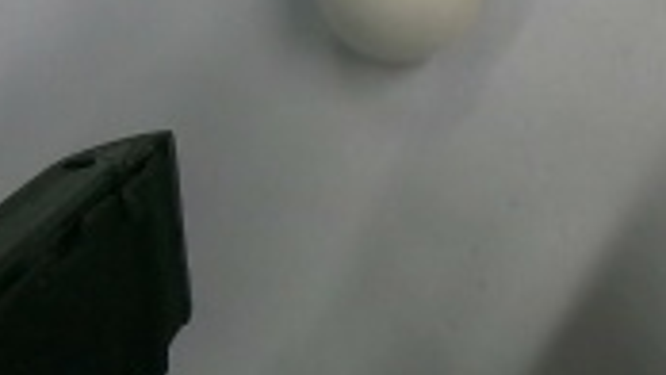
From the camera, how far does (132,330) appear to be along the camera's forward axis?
0.089m

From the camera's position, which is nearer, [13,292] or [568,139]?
[13,292]

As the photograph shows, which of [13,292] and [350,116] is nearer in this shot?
[13,292]

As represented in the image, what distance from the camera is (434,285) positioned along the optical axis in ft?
0.438

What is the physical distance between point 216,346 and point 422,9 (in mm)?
62

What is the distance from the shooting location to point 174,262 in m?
0.098

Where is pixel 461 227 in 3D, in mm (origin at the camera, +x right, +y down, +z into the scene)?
(21, 6, 134)

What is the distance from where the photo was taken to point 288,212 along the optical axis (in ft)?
0.450

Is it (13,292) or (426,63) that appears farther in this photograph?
(426,63)

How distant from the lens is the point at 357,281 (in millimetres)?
135

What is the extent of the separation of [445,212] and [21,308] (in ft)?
0.248

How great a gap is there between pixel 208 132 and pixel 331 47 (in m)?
0.024

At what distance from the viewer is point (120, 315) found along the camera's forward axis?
87 mm

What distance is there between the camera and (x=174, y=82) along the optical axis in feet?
0.464

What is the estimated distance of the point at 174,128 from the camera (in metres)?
0.141

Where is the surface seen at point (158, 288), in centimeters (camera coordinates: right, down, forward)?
(-1.8, 1.1, 9.4)

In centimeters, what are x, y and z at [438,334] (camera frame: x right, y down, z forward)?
(1.7, 2.3, 13.3)

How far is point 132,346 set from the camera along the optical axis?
0.089m

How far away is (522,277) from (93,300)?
0.236 feet

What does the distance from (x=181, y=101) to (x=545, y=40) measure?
6.0 cm
